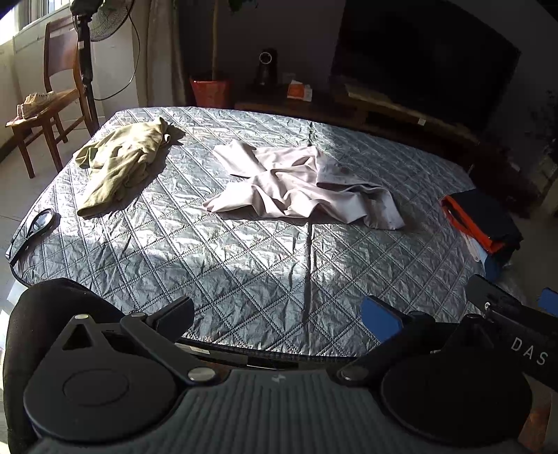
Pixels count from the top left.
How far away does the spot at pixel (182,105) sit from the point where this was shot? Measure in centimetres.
121.8 centimetres
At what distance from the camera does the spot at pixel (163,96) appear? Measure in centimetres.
113.6 centimetres
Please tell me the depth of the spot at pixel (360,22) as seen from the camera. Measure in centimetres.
86.1 centimetres
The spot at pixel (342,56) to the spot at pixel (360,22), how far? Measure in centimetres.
20.8 centimetres
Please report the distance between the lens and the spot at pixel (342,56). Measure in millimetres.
1015 millimetres
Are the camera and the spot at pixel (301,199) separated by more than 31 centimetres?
yes
